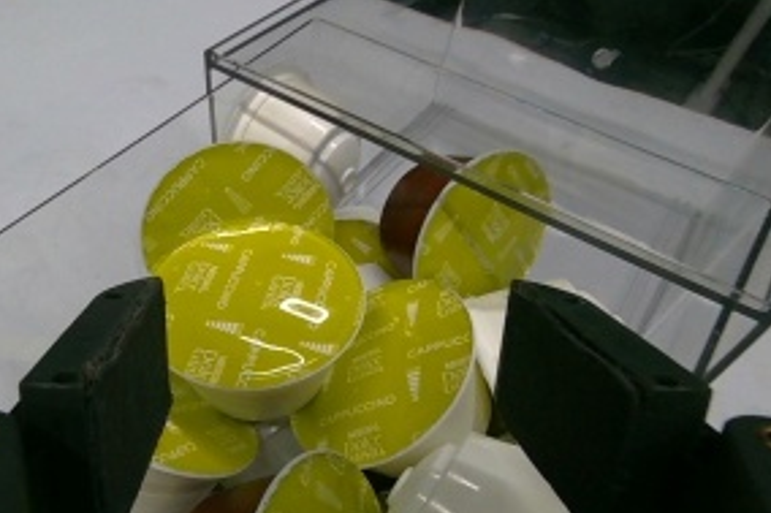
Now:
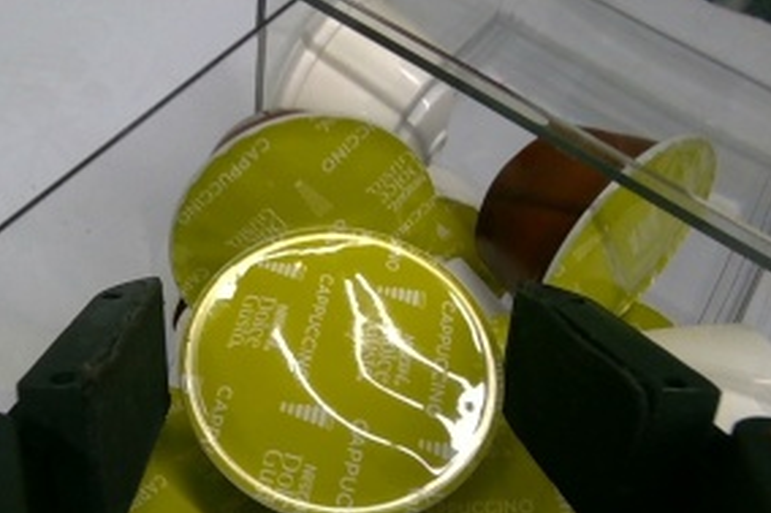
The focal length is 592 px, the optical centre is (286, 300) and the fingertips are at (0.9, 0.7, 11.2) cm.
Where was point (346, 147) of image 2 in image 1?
[257, 163]
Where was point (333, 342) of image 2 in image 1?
[247, 287]
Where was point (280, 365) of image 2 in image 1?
[209, 300]
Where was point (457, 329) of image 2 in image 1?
[336, 277]
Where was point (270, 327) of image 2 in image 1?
[204, 279]
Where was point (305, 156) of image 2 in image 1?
[230, 170]
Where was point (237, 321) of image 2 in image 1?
[182, 276]
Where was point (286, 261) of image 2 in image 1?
[219, 241]
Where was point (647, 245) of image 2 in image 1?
[502, 235]
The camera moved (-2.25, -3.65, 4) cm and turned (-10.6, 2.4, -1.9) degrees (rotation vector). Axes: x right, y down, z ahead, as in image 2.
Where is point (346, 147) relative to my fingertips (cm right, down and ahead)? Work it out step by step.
In image 1: (257, 163)
Lens distortion: small
Without the rotation = (257, 163) rotated by (10.6, -2.4, 1.9) degrees = (236, 39)
Disparity in x = 236 - 346 = -110 px
Pixels from centre = 236 - 286 = -50 px
Depth = (focal length * move right - pixels from centre * move ahead) / disparity = (592 * (-2.25) - (-50) * 4) / (-110) = (-1332 - (-200)) / (-110) = -1132 / (-110) = 10.3 cm
Right of the camera = (x - centre x) * depth / focal length = (346 - 286) * 10.3 / 592 = 1.0 cm
Down from the camera = (y - centre y) * depth / focal length = (147 - 300) * 10.3 / 592 = -2.7 cm
Offset = (right, down, depth) - fingertips = (1.0, -2.7, 10.3) - (0.9, 0.7, 11.2) = (0.1, -3.4, -0.9) cm
Between the fingers? no
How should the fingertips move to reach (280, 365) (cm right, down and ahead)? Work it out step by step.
In image 1: (209, 300)
Lens distortion: small
Without the rotation = (209, 300) rotated by (10.6, -2.4, 1.9) degrees = (184, 186)
Disparity in y = 186 - 365 = -179 px
Pixels from centre = 186 - 300 = -114 px
Depth = (focal length * move down - pixels from centre * move ahead) / disparity = (592 * (-3.65) - (-114) * 4) / (-179) = (-2160.8 - (-456)) / (-179) = -1704.8 / (-179) = 9.5 cm
Right of the camera = (x - centre x) * depth / focal length = (280 - 286) * 9.5 / 592 = -0.1 cm
Down from the camera = (y - centre y) * depth / focal length = (365 - 300) * 9.5 / 592 = 1.0 cm
Offset = (right, down, depth) - fingertips = (-0.1, 1.0, 9.5) - (0.9, 0.7, 11.2) = (-1.0, 0.3, -1.7) cm
Between the fingers? yes
